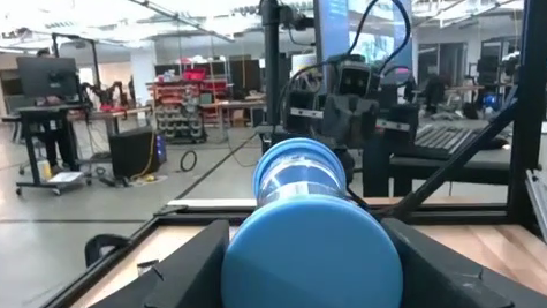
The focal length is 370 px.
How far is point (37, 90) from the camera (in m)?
3.644
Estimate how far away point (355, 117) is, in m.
0.469
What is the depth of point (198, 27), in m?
5.123
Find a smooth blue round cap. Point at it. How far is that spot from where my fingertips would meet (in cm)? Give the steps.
Where the fingertips would meet: pixel (307, 234), depth ≈ 11.0 cm
Smooth blue round cap: pixel (311, 276), depth ≈ 8.3 cm
Ahead = object depth − fingertip depth = 8.3 − 11.0 = -2.7 cm
Right of the fingertips ≈ -0.2 cm
Down from the fingertips ≈ 0.5 cm
Straight-line distance = √(ahead² + right² + down²) = √((-2.7)² + (-0.2)² + 0.5²) = 2.8 cm
